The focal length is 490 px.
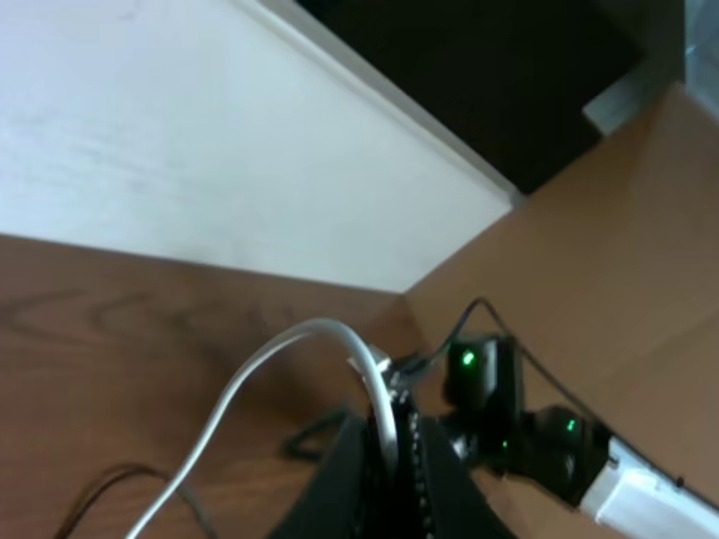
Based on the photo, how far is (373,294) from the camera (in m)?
1.144

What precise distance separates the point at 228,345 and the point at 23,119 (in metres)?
0.366

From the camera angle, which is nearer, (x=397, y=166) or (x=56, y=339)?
(x=56, y=339)

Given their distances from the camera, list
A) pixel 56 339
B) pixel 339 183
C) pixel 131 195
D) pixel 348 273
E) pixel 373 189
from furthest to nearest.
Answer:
pixel 348 273, pixel 373 189, pixel 339 183, pixel 131 195, pixel 56 339

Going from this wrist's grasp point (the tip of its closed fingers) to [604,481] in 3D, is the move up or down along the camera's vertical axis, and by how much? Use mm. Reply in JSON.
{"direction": "down", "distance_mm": 136}

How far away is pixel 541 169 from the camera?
110.5 cm

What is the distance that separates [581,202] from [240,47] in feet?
2.651

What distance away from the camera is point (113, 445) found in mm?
498

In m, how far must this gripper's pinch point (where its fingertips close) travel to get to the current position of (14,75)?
0.474

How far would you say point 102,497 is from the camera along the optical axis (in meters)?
0.462

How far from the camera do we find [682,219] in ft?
2.982

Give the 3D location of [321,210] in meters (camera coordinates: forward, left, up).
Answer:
(0.780, 0.059, 0.094)

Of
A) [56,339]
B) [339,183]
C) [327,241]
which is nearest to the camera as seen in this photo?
[56,339]

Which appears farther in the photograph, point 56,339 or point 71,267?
point 71,267

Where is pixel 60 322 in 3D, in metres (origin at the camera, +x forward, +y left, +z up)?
(0.535, 0.316, -0.056)

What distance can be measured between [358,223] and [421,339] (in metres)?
0.442

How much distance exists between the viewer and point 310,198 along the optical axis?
740 mm

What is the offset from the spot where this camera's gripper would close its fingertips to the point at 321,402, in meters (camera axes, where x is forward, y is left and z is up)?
(0.680, 0.064, -0.175)

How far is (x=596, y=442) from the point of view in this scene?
399mm

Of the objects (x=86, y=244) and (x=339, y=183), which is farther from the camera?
(x=339, y=183)

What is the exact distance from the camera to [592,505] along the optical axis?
37.8 centimetres

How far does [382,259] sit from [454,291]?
23.5 centimetres

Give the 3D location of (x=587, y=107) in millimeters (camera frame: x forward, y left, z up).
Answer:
(1016, -494, 351)

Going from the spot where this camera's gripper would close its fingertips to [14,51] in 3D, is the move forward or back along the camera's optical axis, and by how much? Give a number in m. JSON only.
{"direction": "forward", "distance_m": 0.307}

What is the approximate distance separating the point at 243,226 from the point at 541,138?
67.2cm

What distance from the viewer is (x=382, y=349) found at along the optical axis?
1.021 meters

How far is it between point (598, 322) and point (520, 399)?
0.652 meters
